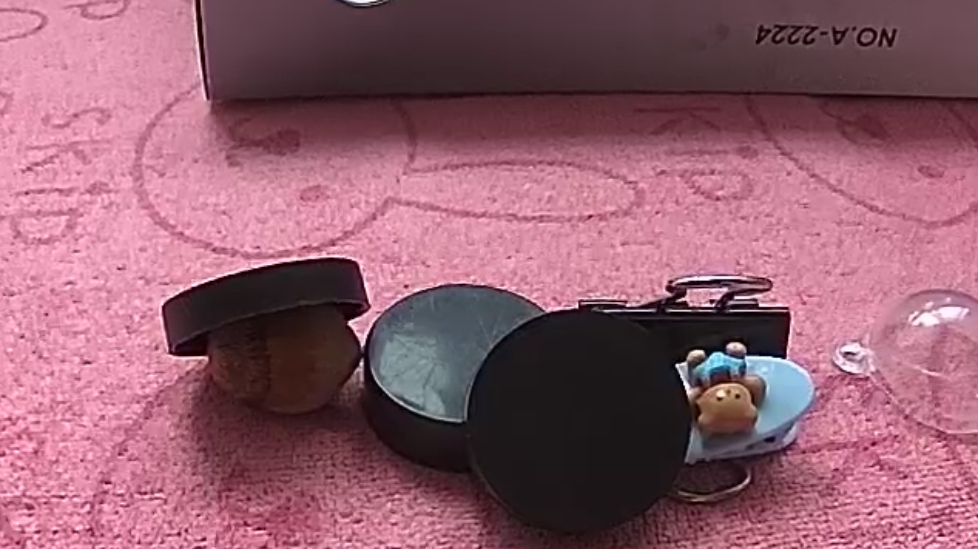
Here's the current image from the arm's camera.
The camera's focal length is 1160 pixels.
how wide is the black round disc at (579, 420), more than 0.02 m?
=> yes
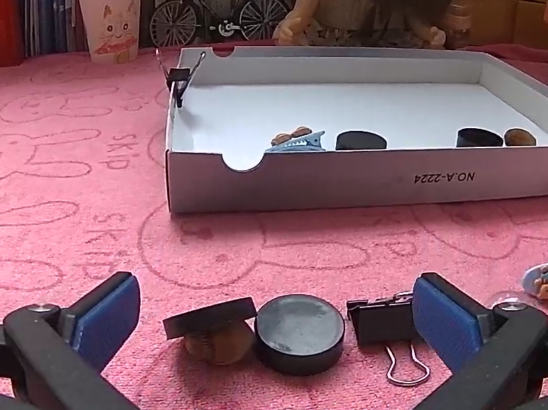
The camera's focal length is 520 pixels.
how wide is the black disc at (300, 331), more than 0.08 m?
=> no
